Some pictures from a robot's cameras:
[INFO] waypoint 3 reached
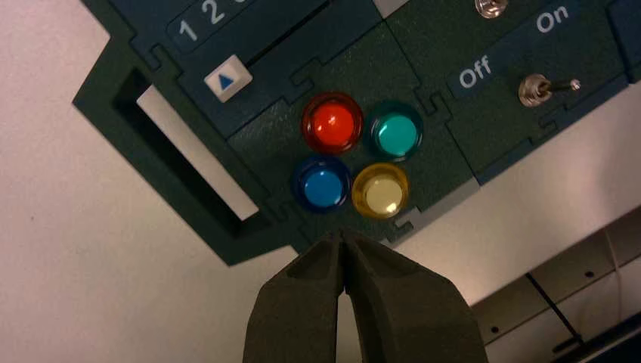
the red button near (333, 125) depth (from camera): 162 millimetres.
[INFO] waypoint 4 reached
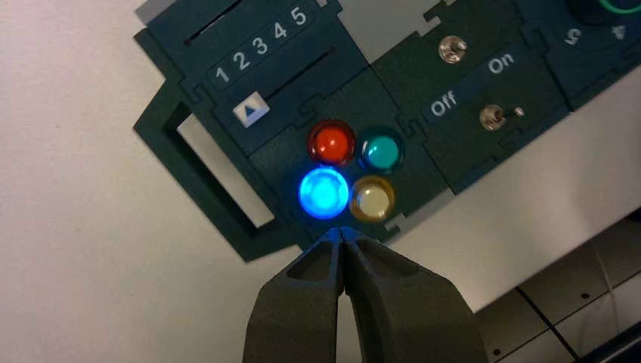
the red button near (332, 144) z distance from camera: 207 millimetres.
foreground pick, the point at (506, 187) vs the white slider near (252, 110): The white slider near (252, 110).
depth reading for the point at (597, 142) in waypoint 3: 283 millimetres.
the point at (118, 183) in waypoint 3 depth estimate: 256 millimetres.
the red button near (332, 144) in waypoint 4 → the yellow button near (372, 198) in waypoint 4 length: 45 millimetres.
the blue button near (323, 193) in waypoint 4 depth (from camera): 214 millimetres.
